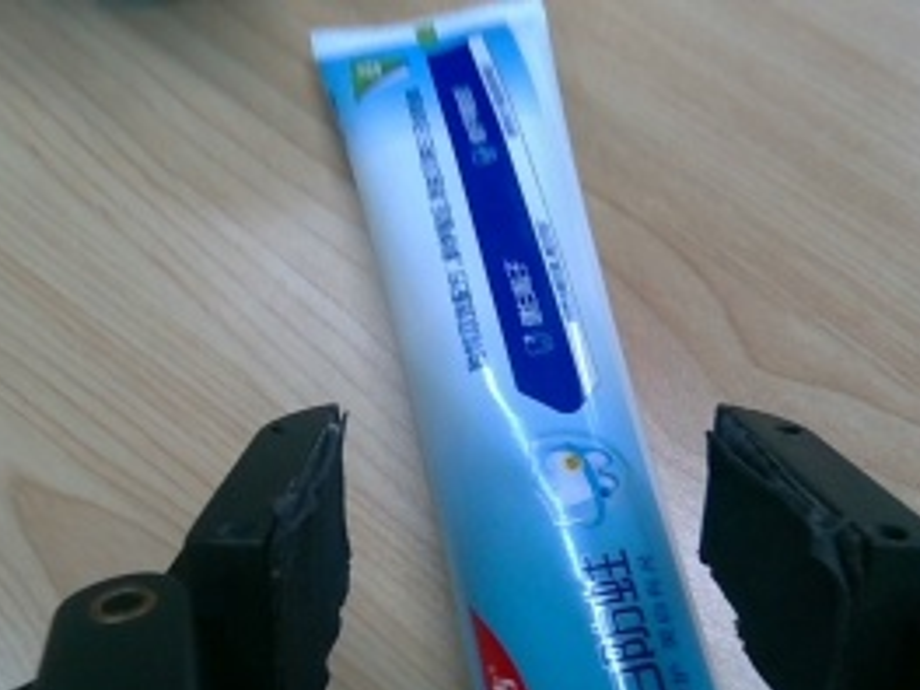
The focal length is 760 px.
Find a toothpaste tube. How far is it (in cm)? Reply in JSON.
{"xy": [515, 436], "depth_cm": 13.1}
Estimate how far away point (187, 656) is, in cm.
6.0
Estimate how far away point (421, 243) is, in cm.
14.6
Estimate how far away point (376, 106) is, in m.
0.165
